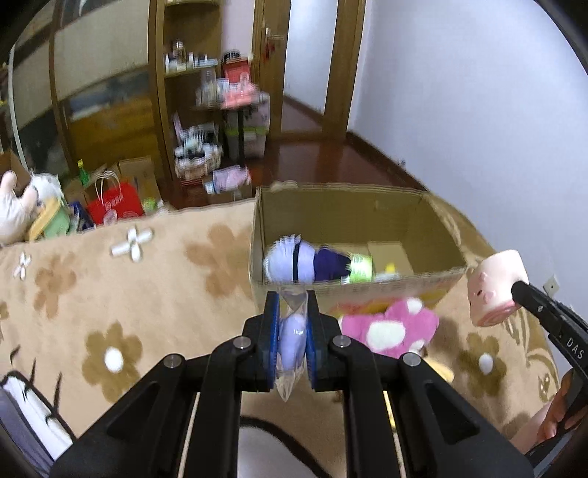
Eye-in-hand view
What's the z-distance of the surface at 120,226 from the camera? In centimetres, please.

37.7 cm.

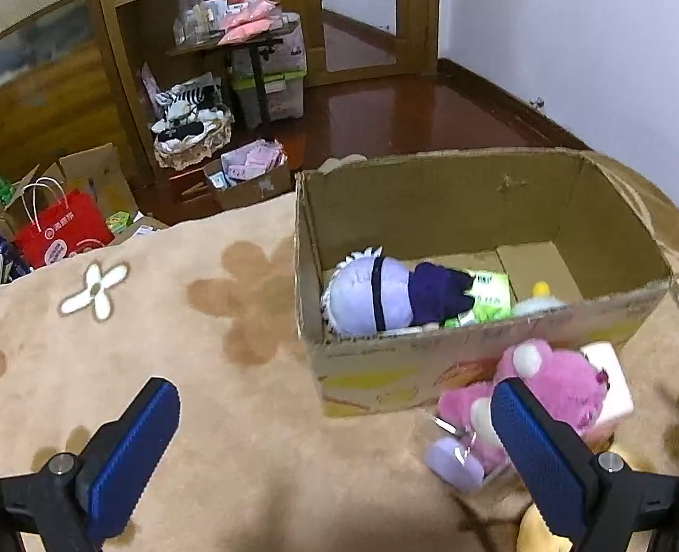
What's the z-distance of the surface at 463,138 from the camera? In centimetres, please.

145.2 cm.

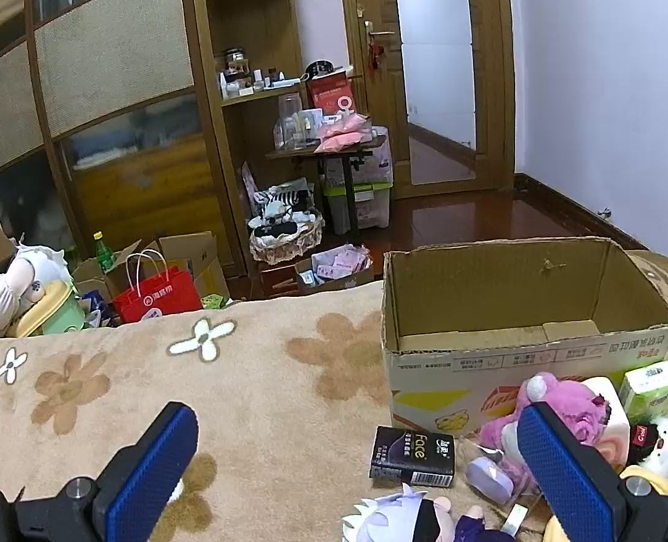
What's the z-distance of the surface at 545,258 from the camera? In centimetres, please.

34.5 cm.

